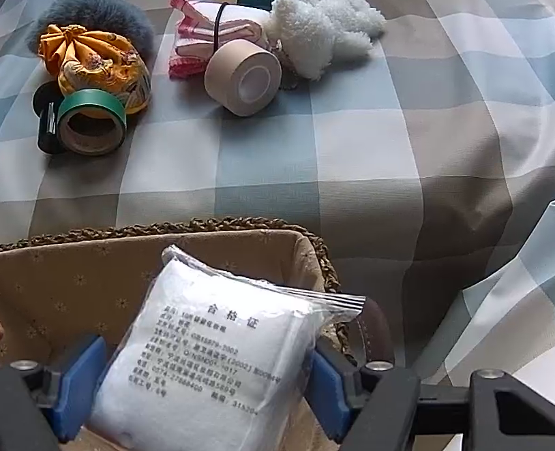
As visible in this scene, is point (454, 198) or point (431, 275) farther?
point (431, 275)

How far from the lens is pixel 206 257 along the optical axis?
0.950 feet

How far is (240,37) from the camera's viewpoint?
1.120 feet

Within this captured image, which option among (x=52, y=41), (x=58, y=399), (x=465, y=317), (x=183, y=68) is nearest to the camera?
(x=58, y=399)

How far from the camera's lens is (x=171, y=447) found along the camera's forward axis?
0.12 meters

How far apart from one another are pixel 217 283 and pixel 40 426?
0.236 ft

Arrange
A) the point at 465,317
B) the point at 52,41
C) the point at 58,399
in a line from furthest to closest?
the point at 52,41 > the point at 465,317 > the point at 58,399

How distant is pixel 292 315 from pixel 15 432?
0.08 m

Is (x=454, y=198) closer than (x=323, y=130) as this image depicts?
Yes

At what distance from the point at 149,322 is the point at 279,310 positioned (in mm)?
35

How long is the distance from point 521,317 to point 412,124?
0.16 metres

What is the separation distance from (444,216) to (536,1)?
298 mm

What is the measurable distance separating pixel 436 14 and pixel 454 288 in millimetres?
248

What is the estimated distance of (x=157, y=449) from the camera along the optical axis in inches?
4.60

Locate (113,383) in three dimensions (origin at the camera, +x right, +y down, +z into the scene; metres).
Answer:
(-0.042, 0.042, 0.126)

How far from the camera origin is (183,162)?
32.4 centimetres

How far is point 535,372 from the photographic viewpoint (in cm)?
16.5

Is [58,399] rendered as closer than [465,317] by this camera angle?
Yes

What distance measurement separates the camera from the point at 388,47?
0.39 m

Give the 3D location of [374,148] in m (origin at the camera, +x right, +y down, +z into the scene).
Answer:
(0.063, -0.049, 0.320)

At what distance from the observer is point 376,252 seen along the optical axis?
311 mm

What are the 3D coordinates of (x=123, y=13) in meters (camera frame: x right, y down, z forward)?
(-0.116, -0.167, 0.362)

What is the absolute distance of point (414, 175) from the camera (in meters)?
0.30
